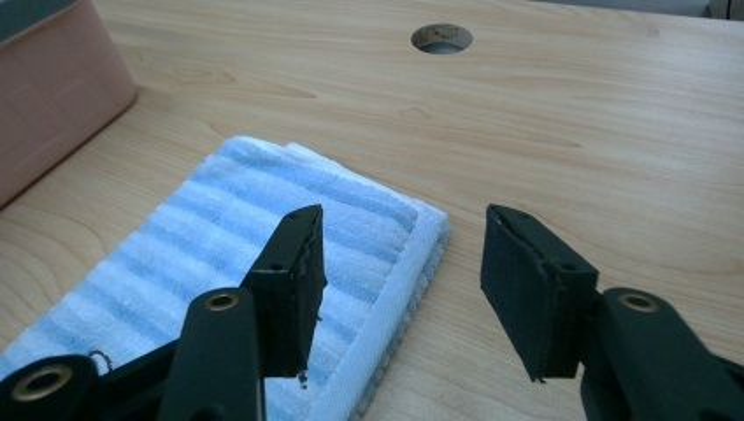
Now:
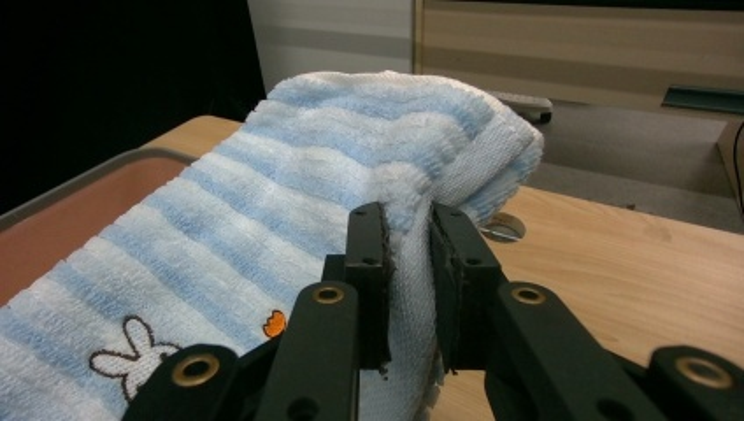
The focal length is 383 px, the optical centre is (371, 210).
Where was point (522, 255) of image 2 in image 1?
[465, 65]
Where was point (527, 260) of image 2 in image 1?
[471, 70]
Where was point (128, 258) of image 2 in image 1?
moved
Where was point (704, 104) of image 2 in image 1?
out of view
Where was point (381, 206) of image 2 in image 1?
moved
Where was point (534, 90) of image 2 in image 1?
out of view
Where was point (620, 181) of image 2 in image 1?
hidden
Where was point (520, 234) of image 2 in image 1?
[465, 44]
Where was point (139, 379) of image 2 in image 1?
out of view
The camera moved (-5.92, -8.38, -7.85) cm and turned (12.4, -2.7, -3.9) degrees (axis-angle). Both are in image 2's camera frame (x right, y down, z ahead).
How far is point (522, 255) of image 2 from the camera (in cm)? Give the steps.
Match in image 1: (465, 65)
Lens distortion: small
Without the rotation = (465, 65) rotated by (-12.4, 2.7, 3.9) degrees = (485, 160)
Disparity in y = 160 - 255 = -95 px
Pixels from centre = 160 - 210 = -50 px
Depth = (focal length · move down - pixels from centre · move ahead) / disparity = (383 · (-8.38) - (-50) · (-7.85)) / (-95) = (-3209.54 - 392.5) / (-95) = -3602.04 / (-95) = 37.9 cm
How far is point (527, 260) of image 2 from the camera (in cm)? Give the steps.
Match in image 1: (471, 70)
Lens distortion: small
Without the rotation = (471, 70) rotated by (-12.4, 2.7, 3.9) degrees = (491, 164)
Disparity in y = 164 - 260 = -96 px
Pixels from centre = 164 - 210 = -46 px
Depth = (focal length · move down - pixels from centre · move ahead) / disparity = (383 · (-8.38) - (-46) · (-7.85)) / (-96) = (-3209.54 - 361.1) / (-96) = -3570.64 / (-96) = 37.2 cm
